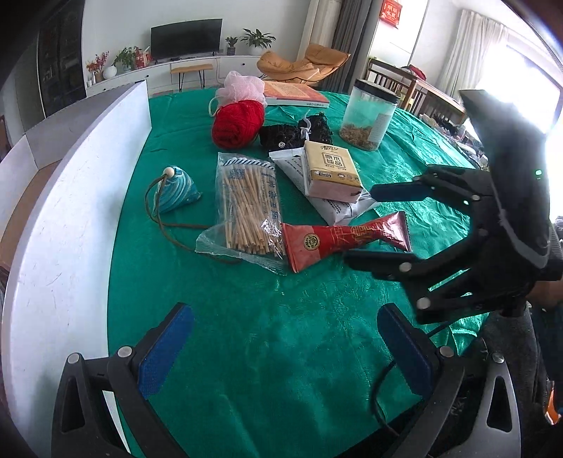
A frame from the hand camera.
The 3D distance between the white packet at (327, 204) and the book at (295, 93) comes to 39cm.
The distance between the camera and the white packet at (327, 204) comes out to 22cm.
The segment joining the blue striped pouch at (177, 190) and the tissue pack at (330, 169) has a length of 15cm.
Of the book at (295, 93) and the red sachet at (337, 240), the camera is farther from the book.
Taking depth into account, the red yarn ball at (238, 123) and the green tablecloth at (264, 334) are 25cm apart.
